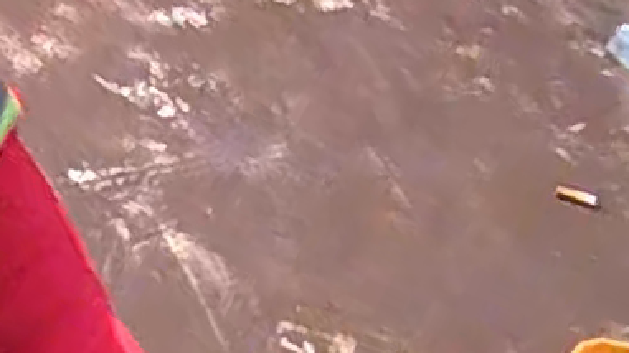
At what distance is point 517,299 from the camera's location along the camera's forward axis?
2.274 feet

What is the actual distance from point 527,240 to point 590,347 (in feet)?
0.623

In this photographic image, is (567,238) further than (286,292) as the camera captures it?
Yes

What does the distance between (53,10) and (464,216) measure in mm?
429

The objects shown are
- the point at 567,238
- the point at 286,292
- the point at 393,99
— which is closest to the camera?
the point at 286,292

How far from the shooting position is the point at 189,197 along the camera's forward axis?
0.740 metres

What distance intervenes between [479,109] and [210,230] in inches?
11.16

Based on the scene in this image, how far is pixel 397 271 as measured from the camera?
702mm

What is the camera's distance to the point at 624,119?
86.3 centimetres

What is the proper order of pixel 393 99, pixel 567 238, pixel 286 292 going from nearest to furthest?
pixel 286 292 < pixel 567 238 < pixel 393 99

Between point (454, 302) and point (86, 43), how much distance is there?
1.343 feet

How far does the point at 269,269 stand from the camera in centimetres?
69.1

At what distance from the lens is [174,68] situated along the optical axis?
33.49 inches

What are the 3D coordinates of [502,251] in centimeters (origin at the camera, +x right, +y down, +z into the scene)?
(14.5, 5.8, 72.9)

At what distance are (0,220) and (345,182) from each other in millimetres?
397

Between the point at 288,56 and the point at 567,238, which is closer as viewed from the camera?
the point at 567,238

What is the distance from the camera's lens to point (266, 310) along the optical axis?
66.0 centimetres

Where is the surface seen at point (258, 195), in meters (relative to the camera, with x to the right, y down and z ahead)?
(-0.044, 0.015, 0.754)

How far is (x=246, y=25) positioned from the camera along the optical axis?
920 millimetres

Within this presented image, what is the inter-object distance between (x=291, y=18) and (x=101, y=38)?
0.185m

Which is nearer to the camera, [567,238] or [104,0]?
[567,238]

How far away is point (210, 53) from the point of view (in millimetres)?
874

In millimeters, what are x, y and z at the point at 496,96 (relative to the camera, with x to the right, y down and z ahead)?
(167, -74, 875)
